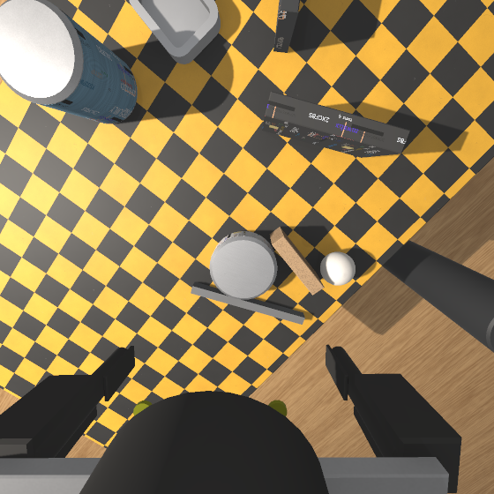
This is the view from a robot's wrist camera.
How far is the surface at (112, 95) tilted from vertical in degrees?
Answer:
About 0 degrees
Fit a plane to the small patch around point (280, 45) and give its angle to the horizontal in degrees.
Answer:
About 90 degrees
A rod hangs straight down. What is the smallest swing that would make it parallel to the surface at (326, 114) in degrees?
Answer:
About 90 degrees
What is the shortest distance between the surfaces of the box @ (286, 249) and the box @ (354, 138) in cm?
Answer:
About 10.6 cm
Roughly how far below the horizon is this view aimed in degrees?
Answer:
About 74 degrees
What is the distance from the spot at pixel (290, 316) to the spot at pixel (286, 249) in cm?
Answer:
About 11.5 cm
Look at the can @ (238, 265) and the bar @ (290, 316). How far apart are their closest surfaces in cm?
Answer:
About 0.8 cm
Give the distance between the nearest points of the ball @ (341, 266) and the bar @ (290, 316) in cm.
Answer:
About 6.3 cm
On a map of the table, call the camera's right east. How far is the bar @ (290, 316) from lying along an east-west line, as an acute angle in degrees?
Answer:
About 17 degrees
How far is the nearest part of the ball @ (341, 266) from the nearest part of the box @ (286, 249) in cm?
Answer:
About 0.5 cm
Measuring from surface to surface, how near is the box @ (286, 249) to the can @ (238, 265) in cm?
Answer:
About 0.7 cm
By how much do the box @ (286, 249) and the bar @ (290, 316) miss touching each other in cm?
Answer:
About 5.0 cm
